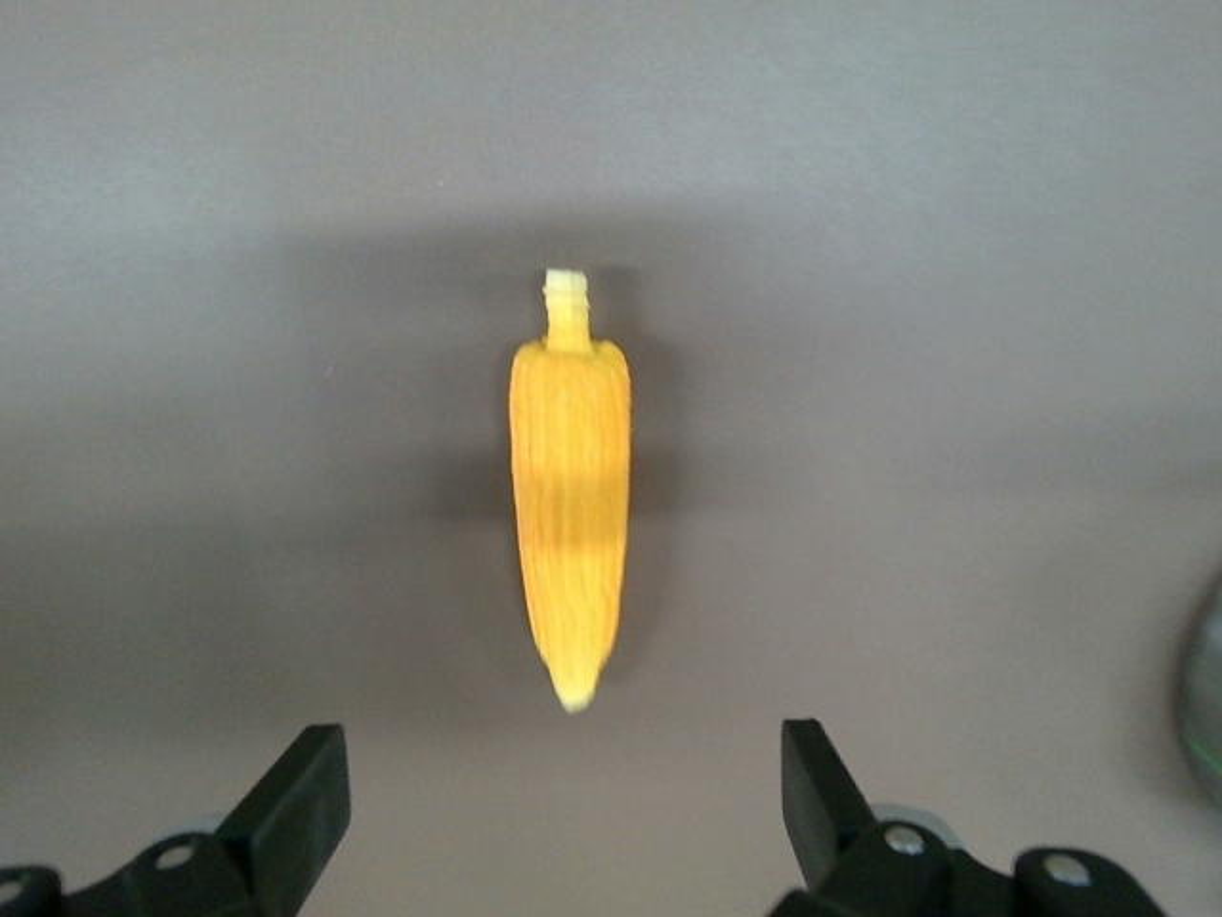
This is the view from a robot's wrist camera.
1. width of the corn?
Around 49 millimetres
